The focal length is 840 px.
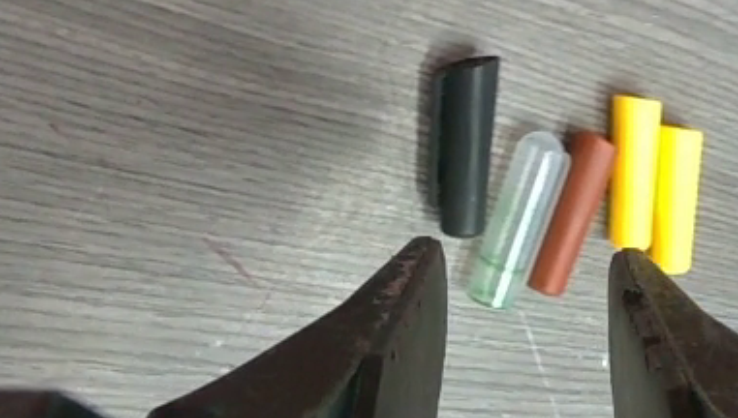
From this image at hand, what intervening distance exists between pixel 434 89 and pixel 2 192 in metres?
0.087

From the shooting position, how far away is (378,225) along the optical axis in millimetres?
196

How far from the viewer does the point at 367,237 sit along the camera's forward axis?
0.196 metres

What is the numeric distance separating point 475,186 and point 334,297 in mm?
41

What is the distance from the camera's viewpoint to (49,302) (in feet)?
0.579

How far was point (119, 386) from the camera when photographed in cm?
18.7

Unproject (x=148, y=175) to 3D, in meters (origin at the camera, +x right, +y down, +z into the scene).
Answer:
(-0.042, -0.007, 0.175)

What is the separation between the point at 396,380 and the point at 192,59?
96 mm

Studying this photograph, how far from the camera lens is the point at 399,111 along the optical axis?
189 mm

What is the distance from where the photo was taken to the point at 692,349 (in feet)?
0.292

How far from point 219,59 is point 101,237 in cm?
4.1

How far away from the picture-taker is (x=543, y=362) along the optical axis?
0.225 meters

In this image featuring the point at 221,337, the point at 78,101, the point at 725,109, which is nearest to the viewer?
the point at 78,101

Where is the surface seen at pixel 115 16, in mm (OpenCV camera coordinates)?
(-46, -36, 164)

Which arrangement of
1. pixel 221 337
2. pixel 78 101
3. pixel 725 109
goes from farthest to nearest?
pixel 725 109 → pixel 221 337 → pixel 78 101

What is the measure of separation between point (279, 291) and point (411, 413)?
0.085 metres

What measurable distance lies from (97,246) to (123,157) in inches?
0.72

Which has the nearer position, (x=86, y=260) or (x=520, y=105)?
(x=86, y=260)

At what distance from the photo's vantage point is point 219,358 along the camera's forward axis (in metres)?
0.192

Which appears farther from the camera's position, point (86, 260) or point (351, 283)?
point (351, 283)

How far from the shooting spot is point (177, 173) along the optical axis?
177 millimetres

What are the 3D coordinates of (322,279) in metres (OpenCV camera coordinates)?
(-0.009, 0.016, 0.195)
